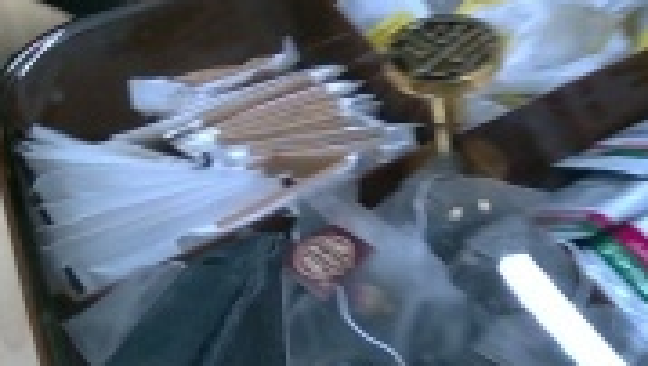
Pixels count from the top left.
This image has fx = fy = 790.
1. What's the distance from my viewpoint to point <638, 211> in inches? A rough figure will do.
~8 in.
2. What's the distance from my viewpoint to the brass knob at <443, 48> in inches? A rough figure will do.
~9 in.
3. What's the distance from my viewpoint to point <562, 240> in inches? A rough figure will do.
~8 in.
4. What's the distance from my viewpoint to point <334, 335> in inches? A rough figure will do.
~7 in.
